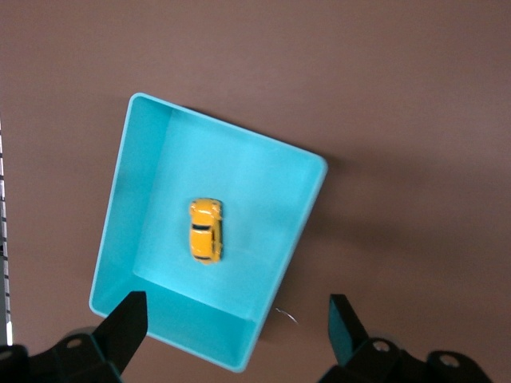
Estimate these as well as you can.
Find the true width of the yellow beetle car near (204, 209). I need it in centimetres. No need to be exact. 5 cm
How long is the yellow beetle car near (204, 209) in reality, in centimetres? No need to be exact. 10 cm
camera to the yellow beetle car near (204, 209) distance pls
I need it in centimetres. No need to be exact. 47 cm
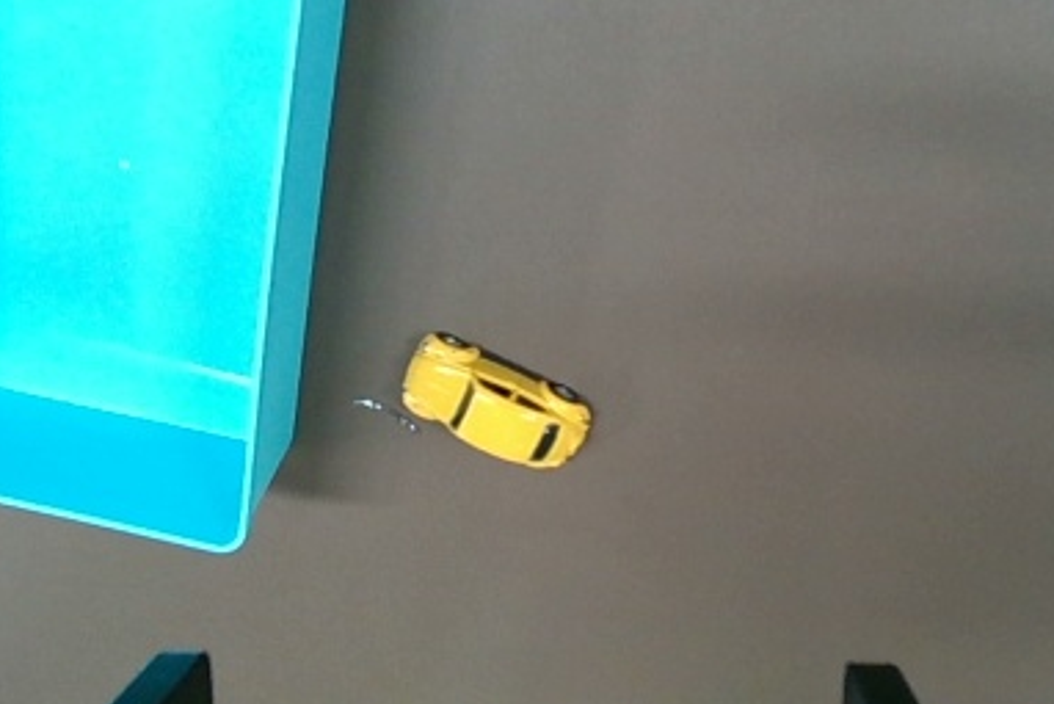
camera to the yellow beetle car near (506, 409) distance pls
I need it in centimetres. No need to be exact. 59 cm
